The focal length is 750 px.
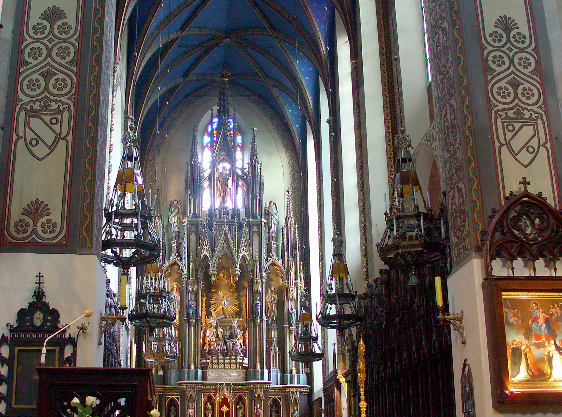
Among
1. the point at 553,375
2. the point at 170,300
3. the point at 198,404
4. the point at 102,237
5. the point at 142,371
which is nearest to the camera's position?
the point at 142,371

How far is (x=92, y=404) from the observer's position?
387 cm

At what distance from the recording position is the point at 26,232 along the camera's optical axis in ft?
29.9

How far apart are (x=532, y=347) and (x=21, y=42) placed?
7390mm

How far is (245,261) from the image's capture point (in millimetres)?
23879

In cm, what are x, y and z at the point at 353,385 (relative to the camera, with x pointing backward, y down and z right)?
(-1392, 326, 133)

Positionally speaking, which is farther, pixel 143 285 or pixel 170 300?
pixel 170 300

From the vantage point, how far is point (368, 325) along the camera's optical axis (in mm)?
14600

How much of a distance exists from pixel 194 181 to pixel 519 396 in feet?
58.1

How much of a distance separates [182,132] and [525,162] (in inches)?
703

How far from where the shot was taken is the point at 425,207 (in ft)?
39.8

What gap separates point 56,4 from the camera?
10.2m

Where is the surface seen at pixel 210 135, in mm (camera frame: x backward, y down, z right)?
(-26016, -2519, -2434)

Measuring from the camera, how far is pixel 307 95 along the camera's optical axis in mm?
23033

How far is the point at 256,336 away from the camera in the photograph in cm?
2289

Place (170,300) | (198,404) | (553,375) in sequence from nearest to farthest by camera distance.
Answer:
(553,375), (170,300), (198,404)

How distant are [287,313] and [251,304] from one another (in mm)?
1147

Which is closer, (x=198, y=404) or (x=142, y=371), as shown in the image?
(x=142, y=371)

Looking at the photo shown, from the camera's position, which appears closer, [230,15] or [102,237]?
[102,237]

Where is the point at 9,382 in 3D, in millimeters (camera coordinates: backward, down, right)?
(-8516, 2032, -3161)

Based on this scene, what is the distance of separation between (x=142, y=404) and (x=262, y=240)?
61.0 feet

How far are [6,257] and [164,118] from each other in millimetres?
16934

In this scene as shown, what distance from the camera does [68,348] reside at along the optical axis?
874 cm
